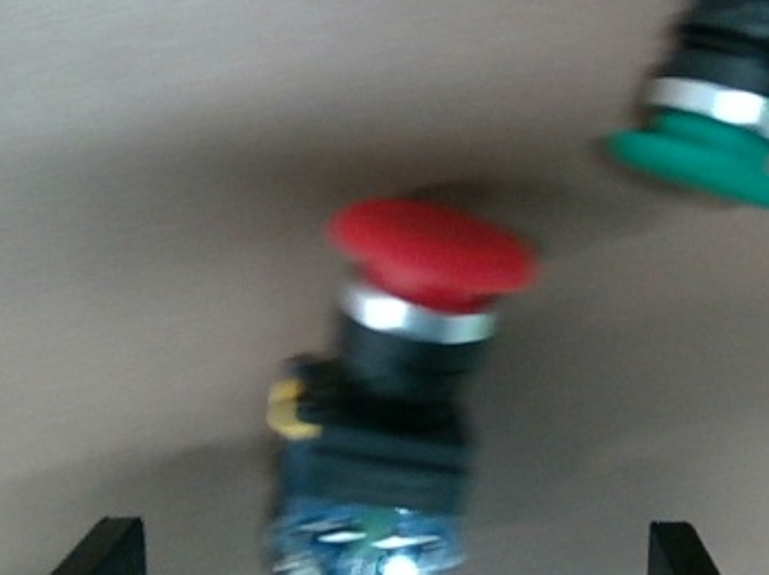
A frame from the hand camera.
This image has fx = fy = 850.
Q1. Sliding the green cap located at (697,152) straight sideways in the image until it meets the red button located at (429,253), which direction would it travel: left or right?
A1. left

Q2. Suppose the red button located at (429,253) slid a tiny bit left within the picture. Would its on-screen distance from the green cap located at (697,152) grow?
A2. yes

